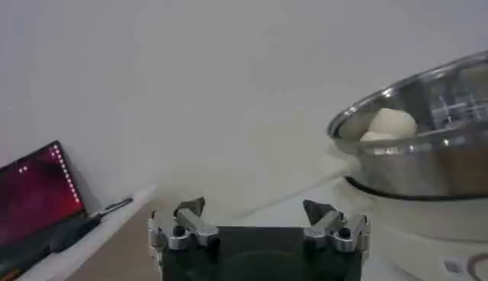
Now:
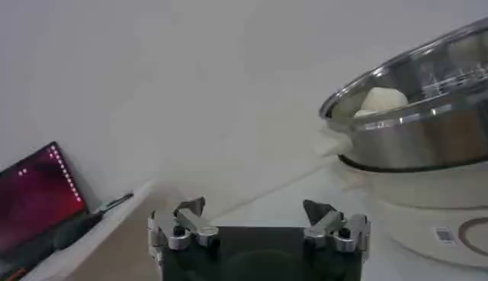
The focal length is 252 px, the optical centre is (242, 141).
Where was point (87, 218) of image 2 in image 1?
[84, 221]
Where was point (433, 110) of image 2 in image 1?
[445, 140]
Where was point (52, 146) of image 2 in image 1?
[54, 146]
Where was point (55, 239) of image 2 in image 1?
[51, 241]
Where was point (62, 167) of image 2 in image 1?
[63, 167]
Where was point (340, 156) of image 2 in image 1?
[347, 178]
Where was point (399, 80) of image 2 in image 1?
[408, 102]
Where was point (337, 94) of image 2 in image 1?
[345, 112]
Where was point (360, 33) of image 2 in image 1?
[369, 51]
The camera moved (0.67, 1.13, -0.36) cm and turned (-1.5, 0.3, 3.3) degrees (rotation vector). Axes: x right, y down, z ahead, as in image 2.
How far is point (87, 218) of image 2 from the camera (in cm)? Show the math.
In image 1: (84, 221)
Lens distortion: small
Without the rotation = (84, 221) rotated by (1.5, -0.3, -3.3) degrees = (88, 223)
Parallax in y = 223 - 218 = 5 px, too small to triangulate
Depth by eye: about 61.1 cm
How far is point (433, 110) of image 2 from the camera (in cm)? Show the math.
In image 1: (445, 140)
Lens distortion: small
Without the rotation = (445, 140) rotated by (1.5, -0.3, -3.3) degrees = (442, 122)
Parallax in y = 122 - 110 = 12 px
Pixels from centre = 122 - 141 = -19 px
Depth = (focal length * move down - pixels from centre * move ahead) / parallax = (252 * 1.13 - (-19) * (-0.36)) / 12 = (284.76 - 6.84) / 12 = 277.92 / 12 = 23.2 cm
